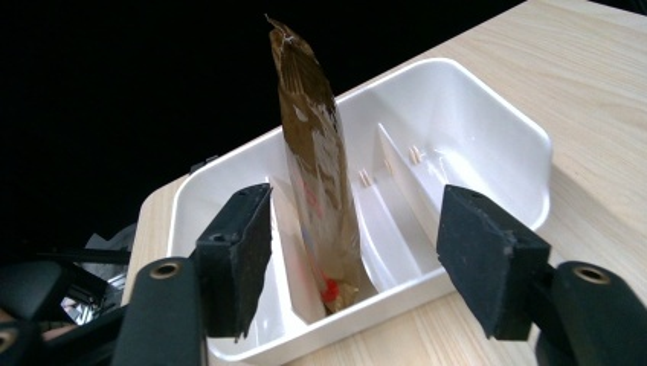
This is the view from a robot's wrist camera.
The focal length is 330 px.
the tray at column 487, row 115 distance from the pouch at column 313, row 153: 13cm
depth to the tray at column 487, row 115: 22cm
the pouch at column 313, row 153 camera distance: 17cm
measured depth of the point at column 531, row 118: 30cm
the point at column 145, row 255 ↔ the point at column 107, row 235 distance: 114cm
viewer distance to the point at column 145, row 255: 38cm
